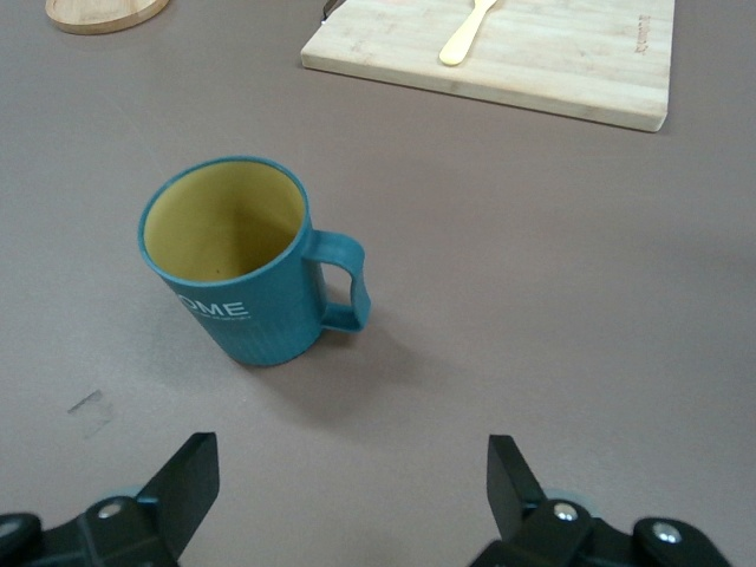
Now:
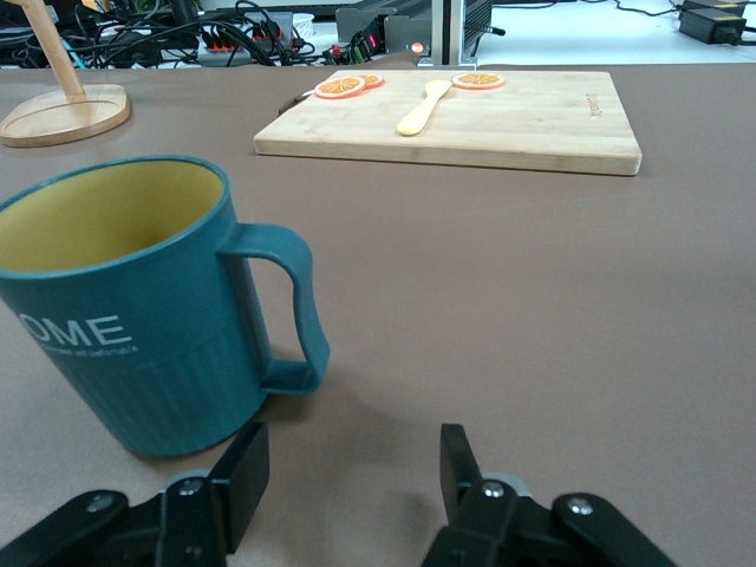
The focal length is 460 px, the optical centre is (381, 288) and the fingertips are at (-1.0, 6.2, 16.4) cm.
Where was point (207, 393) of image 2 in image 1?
[288, 334]
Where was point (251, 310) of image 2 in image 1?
[317, 279]
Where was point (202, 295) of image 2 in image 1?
[291, 286]
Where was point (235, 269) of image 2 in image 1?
[312, 265]
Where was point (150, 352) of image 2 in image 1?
[258, 318]
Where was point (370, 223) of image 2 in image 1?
[406, 167]
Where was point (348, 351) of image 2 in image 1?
[383, 295]
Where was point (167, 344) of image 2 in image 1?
[268, 313]
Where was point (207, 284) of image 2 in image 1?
[294, 278]
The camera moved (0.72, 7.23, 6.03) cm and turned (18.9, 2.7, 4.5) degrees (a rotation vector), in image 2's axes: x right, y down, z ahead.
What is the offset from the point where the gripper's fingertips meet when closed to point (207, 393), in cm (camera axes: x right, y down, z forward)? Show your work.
Match in image 1: (288, 334)
Lens distortion: small
Corrected for the turn = (288, 334) rotated by (-18.9, -2.7, -4.5) degrees = (265, 509)
Parallax in y = 509 - 393 = 116 px
Pixels from centre = 509 - 288 = 221 px
Depth = (focal length × move down - pixels from centre × move ahead) / parallax = (460 × 7.23 - 221 × 6.03) / 116 = (3325.8 - 1332.63) / 116 = 1993.17 / 116 = 17.2 cm
Right of the camera = (x - centre x) × depth / focal length = (207 - 381) × 17.2 / 460 = -6.5 cm
Down from the camera = (y - centre y) × depth / focal length = (393 - 288) × 17.2 / 460 = 3.9 cm
Offset = (right, down, depth) - fingertips = (-6.5, 3.9, 17.2) - (-1.0, 6.2, 16.4) = (-5.5, -2.3, 0.8) cm
Would closing now pinch that exact spot? no
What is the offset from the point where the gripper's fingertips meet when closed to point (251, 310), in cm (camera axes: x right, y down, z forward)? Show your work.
Match in image 1: (317, 279)
Lens distortion: small
Corrected for the turn = (317, 279) rotated by (-18.9, -2.7, -4.5) degrees = (296, 442)
Parallax in y = 442 - 310 = 132 px
Pixels from centre = 442 - 288 = 154 px
Depth = (focal length × move down - pixels from centre × move ahead) / parallax = (460 × 7.23 - 154 × 6.03) / 132 = (3325.8 - 928.62) / 132 = 2397.18 / 132 = 18.2 cm
Right of the camera = (x - centre x) × depth / focal length = (251 - 381) × 18.2 / 460 = -5.1 cm
Down from the camera = (y - centre y) × depth / focal length = (310 - 288) × 18.2 / 460 = 0.9 cm
Offset = (right, down, depth) - fingertips = (-5.1, 0.9, 18.2) - (-1.0, 6.2, 16.4) = (-4.1, -5.3, 1.8) cm
Would closing now pinch that exact spot? no
